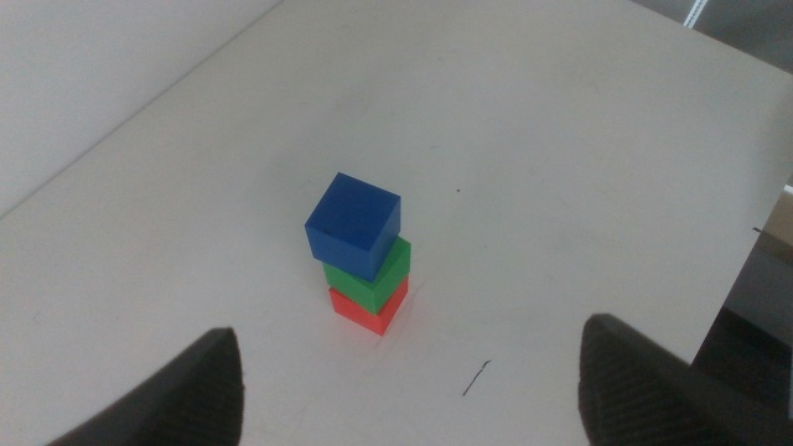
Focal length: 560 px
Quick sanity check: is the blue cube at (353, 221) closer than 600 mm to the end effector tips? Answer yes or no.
yes
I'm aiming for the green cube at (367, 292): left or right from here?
left
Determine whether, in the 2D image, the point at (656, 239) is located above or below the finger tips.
above
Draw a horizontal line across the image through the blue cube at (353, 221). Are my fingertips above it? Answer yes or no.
no
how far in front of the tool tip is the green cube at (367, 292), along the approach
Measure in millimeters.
277
